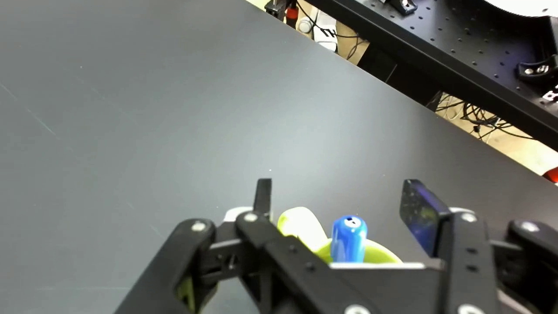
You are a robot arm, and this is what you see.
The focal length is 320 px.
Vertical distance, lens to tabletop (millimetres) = 286
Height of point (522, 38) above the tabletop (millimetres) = 35
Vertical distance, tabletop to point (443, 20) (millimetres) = 36
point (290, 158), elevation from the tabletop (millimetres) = 0
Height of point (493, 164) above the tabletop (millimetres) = 0
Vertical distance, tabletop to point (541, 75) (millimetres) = 49
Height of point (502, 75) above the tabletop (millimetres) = 34
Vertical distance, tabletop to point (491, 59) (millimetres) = 34
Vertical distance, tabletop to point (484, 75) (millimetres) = 34
